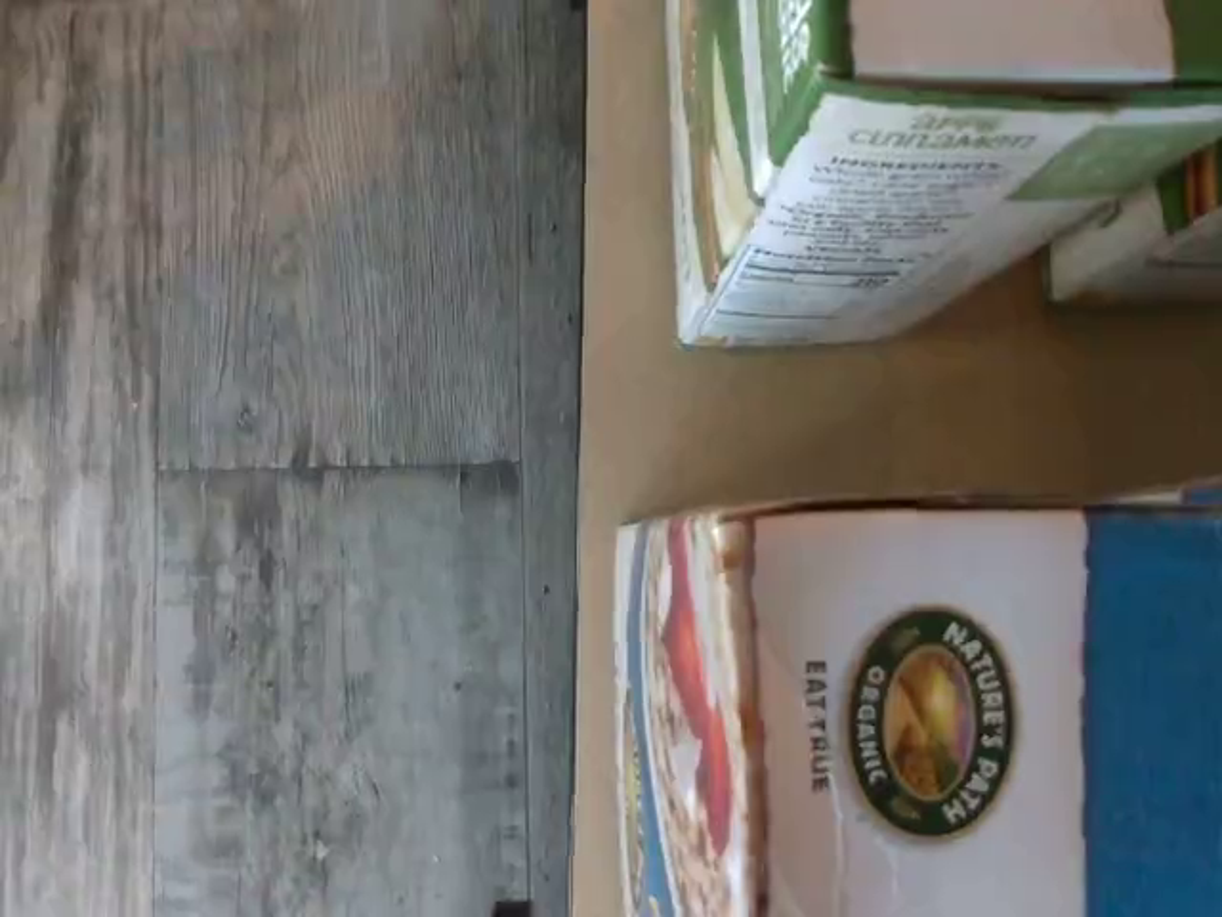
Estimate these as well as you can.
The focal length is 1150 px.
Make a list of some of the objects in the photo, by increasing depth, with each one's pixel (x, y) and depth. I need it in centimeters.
- white and blue cereal box: [913, 711], 14.7 cm
- green and white box: [844, 170], 17.6 cm
- green and white box: [1159, 245], 28.2 cm

